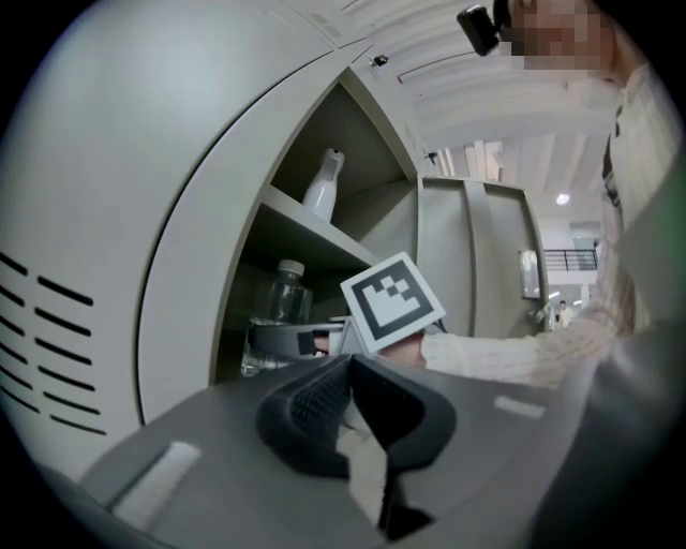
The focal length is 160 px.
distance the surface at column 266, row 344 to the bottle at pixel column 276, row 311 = 5.9 centimeters
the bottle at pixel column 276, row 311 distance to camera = 20.2 centimeters
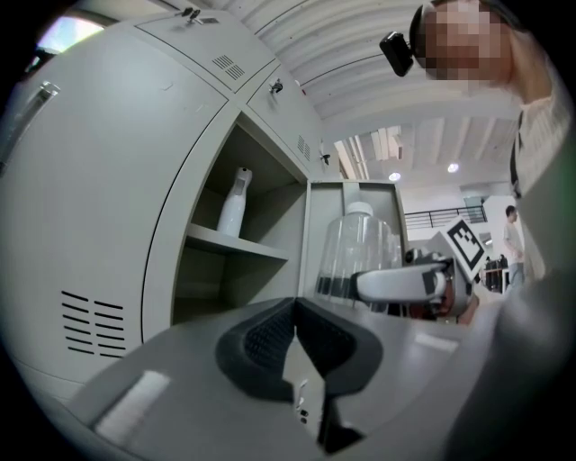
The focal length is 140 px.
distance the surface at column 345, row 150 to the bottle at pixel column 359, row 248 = 451.3 centimeters
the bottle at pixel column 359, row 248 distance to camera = 12.4 centimeters
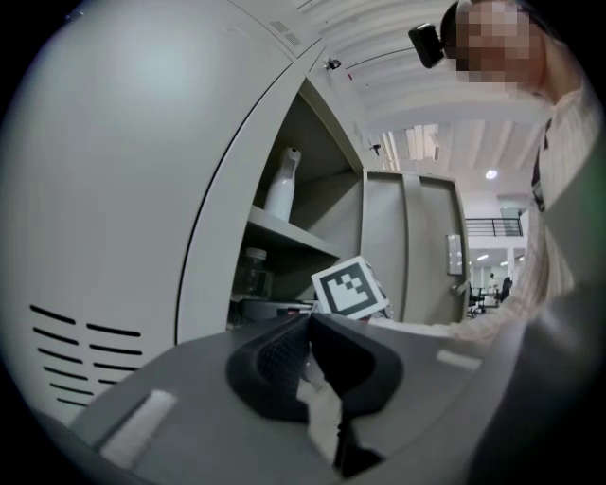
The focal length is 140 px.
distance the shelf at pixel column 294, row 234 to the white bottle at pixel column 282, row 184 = 12.1 centimeters
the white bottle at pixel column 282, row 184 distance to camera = 26.6 centimeters
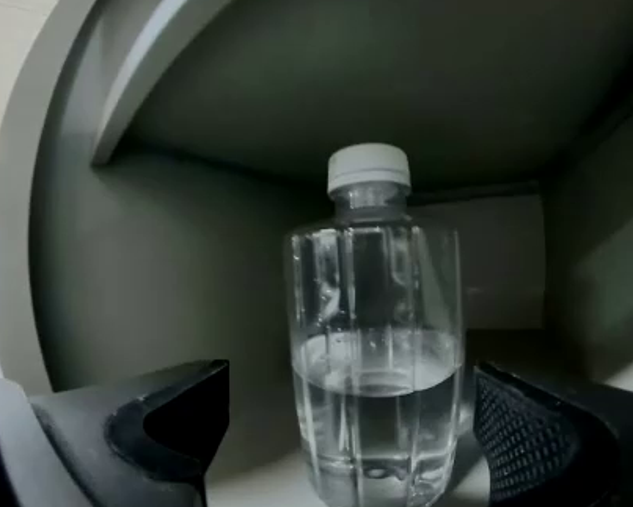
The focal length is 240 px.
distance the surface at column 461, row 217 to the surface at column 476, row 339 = 16.9 centimeters
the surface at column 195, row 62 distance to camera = 6.3 centimeters
